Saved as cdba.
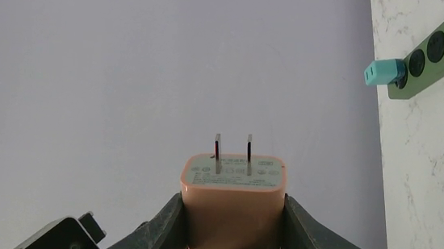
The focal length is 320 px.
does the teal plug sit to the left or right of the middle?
right
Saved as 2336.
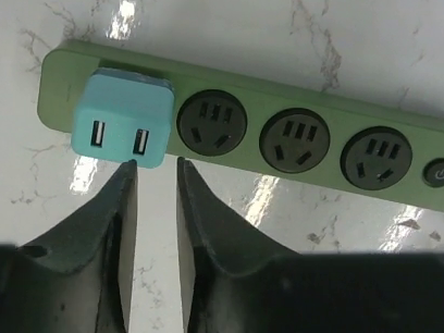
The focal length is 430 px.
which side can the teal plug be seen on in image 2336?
left
